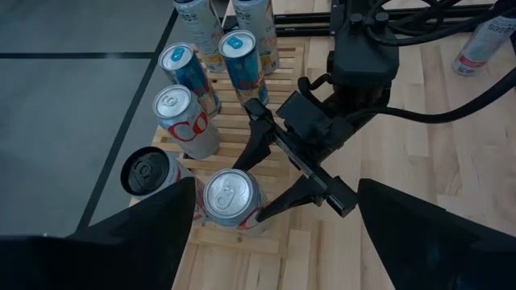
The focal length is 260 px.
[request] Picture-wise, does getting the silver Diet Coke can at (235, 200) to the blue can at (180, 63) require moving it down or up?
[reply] Up.
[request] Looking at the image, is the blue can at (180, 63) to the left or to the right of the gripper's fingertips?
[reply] Left.
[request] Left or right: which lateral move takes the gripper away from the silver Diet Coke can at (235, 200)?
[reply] Right.
